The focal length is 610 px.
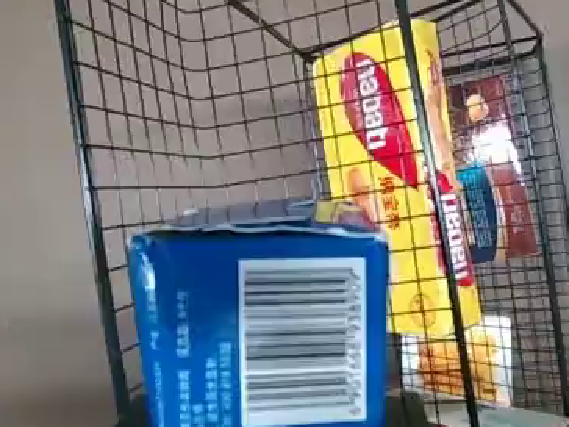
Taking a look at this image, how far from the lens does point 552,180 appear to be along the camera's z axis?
0.545 meters

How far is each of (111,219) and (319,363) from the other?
1.987ft

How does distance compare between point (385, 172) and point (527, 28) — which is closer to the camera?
point (385, 172)

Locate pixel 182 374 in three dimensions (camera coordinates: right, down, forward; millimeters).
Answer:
(-18, 29, 109)

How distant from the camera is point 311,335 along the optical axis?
109 mm

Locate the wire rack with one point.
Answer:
[408,36]

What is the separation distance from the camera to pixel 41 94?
0.702 metres

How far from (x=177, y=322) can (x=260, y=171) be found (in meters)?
0.526

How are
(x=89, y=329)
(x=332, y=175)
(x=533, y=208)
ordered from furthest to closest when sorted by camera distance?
1. (x=89, y=329)
2. (x=533, y=208)
3. (x=332, y=175)

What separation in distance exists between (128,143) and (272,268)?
601 mm

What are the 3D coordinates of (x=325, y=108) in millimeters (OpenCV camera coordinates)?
(30, -74, 429)

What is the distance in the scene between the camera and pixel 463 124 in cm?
50.5

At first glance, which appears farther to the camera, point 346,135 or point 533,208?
point 533,208

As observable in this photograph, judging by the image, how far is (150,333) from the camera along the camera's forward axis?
0.108 m

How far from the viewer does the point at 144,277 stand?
0.106 m

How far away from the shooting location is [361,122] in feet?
1.319

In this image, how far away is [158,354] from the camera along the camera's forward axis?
109 mm

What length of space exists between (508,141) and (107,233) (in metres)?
0.432
